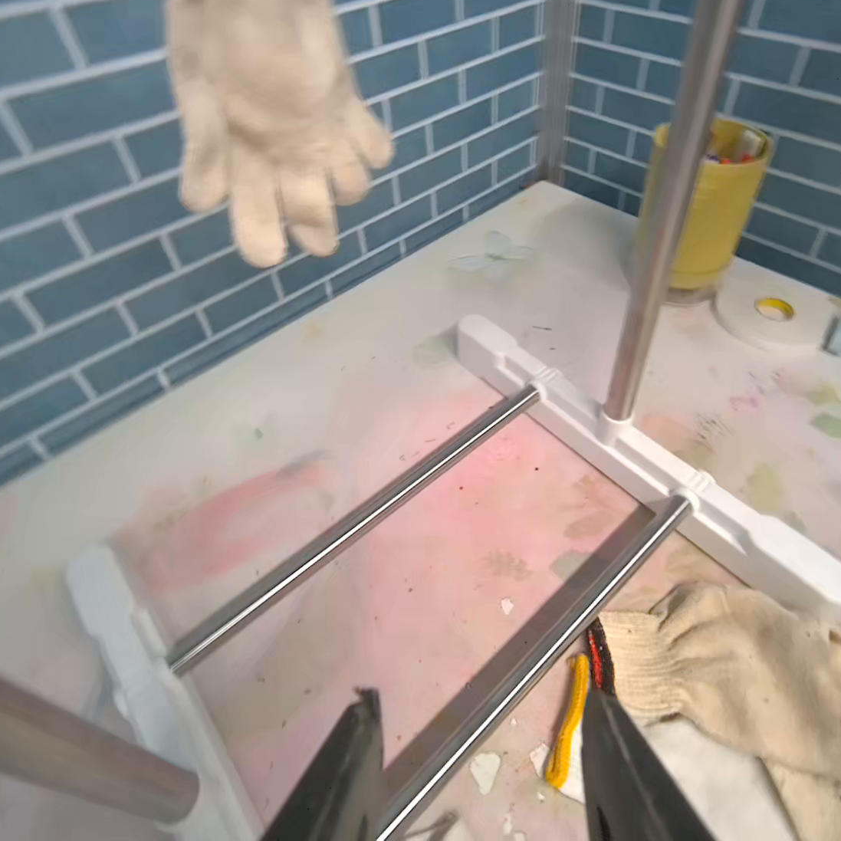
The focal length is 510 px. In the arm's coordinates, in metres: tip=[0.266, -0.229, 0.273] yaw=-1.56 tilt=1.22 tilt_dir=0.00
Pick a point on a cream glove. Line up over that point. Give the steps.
Cream glove: pixel (238, 8)
Where the gripper would land: below the image
Offset right in the image ≈ -0.082 m
Offset up in the image ≈ 0.186 m
Image right, in the arm's axes = (cos(yaw), sin(yaw)) = (cos(-1.56), sin(-1.56)) = (0.011, -1.000)
Image up, in the arm's axes = (-sin(yaw), cos(yaw)) = (1.000, 0.011)
Move = offset right · image right + offset up · image up = -0.082 · (0.011, -1.000) + 0.186 · (1.000, 0.011) = (0.185, 0.084) m
New position = tip + move = (0.266, -0.229) + (0.185, 0.084) = (0.451, -0.145) m
Distance to move = √(0.185² + 0.084²) = 0.203 m
Already lined up (within 0.02 m)? 0.203 ≥ 0.02, so no
